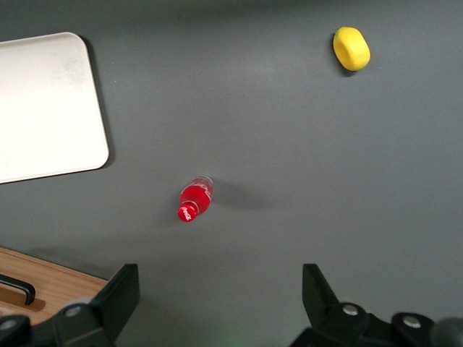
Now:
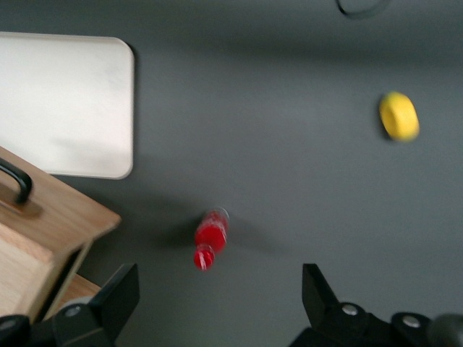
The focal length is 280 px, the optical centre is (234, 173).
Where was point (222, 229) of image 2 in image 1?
[204, 188]
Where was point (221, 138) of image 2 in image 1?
[188, 108]
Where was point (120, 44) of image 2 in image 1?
[73, 37]
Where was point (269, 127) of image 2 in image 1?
[232, 87]
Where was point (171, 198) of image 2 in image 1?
[154, 176]
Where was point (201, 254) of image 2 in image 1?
[184, 208]
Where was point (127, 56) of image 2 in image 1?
[82, 47]
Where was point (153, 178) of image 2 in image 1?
[132, 161]
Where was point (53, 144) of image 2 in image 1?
[30, 148]
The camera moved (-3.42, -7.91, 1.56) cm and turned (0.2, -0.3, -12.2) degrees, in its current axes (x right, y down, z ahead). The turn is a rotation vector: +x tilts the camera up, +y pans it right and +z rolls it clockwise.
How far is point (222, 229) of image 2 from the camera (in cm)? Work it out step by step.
In image 1: (204, 188)
Lens distortion: small
With the camera's turn undone = (204, 188) rotated by (-0.2, 0.3, 12.2) degrees = (203, 182)
Shift in y = 182 - 229 = -47 px
Pixels from centre = 182 - 173 = 9 px
Depth = (focal length * move down - pixels from centre * move ahead) / shift = (280 * (-7.91) - 9 * 1.56) / (-47) = (-2214.8 - 14.04) / (-47) = -2228.84 / (-47) = 47.4 cm
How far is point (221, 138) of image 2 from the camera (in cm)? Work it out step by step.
In image 1: (188, 108)
Lens distortion: small
With the camera's turn undone = (188, 108) rotated by (-0.2, 0.3, 12.2) degrees = (204, 101)
Shift in y = 101 - 138 = -37 px
Pixels from centre = 101 - 173 = -72 px
Depth = (focal length * move down - pixels from centre * move ahead) / shift = (280 * (-7.91) - (-72) * 1.56) / (-37) = (-2214.8 - (-112.32)) / (-37) = -2102.48 / (-37) = 56.8 cm
